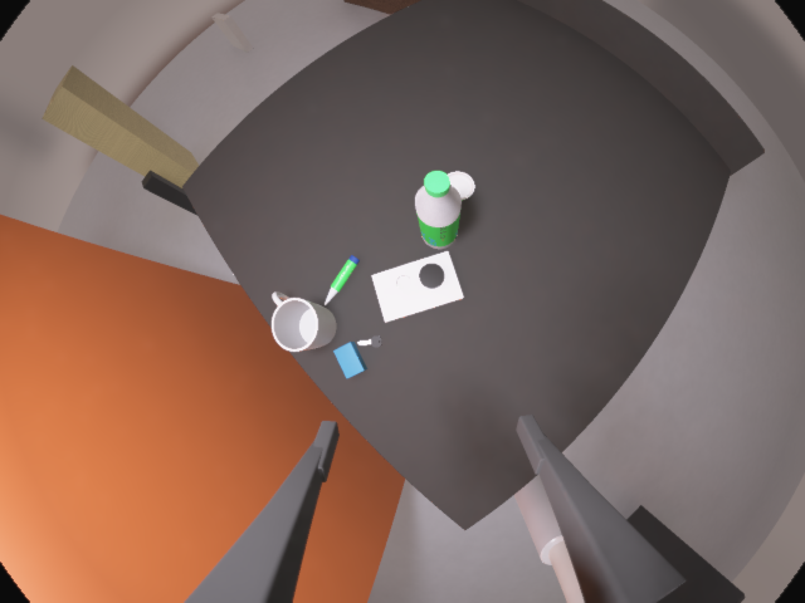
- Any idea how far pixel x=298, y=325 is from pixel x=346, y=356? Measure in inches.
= 4.3
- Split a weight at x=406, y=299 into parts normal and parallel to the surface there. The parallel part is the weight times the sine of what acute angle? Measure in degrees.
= 0
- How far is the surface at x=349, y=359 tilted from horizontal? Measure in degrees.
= 1
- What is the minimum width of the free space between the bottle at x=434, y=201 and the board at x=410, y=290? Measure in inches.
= 0.3
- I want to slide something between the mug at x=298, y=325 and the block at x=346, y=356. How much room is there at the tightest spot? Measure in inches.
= 0.7
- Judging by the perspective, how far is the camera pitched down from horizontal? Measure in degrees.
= 80
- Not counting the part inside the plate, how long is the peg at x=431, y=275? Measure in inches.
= 0.4
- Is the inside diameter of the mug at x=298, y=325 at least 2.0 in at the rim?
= Yes
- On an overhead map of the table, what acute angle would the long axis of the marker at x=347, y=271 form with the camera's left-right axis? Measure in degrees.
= 56
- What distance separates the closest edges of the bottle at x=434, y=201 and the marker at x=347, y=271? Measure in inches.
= 4.5
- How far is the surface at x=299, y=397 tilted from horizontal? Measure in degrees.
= 90
